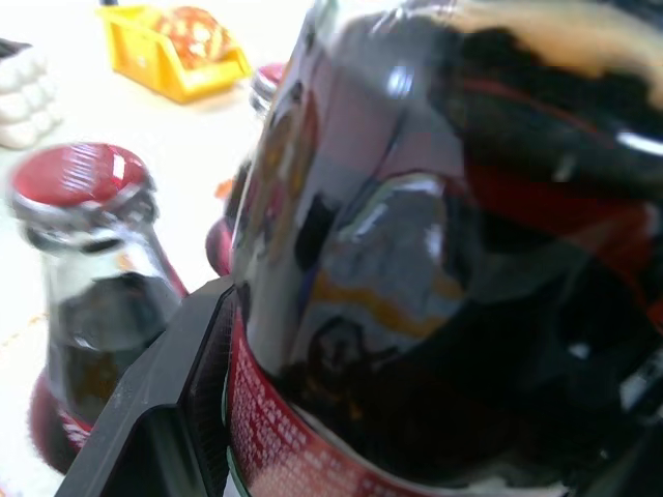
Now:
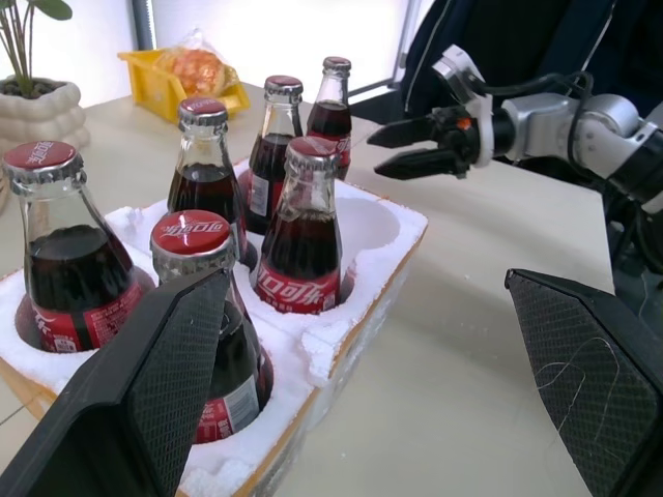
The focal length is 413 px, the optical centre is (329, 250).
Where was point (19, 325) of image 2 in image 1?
[40, 438]
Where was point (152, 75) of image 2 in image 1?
[135, 35]
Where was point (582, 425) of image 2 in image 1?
on the gripper
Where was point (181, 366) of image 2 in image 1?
on the gripper
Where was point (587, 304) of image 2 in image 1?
on the gripper
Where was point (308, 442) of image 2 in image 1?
out of view
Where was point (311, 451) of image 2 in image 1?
out of view
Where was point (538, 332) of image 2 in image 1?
on the gripper
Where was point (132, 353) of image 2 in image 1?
on the gripper
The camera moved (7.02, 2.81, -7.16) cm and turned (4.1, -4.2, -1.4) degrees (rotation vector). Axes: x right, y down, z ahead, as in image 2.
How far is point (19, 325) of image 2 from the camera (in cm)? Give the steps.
Match in image 1: (40, 438)
Lens distortion: small
With the camera's turn undone = (40, 438) rotated by (-4.1, 4.2, 1.4) degrees = (69, 458)
Shift in y = 458 − 325 = 133 px
Pixels from centre = 458 − 250 = 208 px
Depth = (focal length × move down − pixels from centre × move ahead) ÷ shift = (413 × 2.81 − 208 × (-7.16)) ÷ 133 = (1160.53 − (-1489.28)) ÷ 133 = 2649.81 ÷ 133 = 19.9 cm
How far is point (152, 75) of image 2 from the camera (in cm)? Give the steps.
Match in image 1: (135, 35)
Lens distortion: small
With the camera's turn undone = (135, 35) rotated by (-4.1, 4.2, 1.4) degrees = (181, 73)
Shift in x = 181 − 152 = 29 px
Pixels from centre = 181 − 329 = -148 px
Depth = (focal length × move right − pixels from centre × move ahead) ÷ shift = (413 × 7.02 − (-148) × (-7.16)) ÷ 29 = (2899.26 − 1059.68) ÷ 29 = 1839.58 ÷ 29 = 63.4 cm
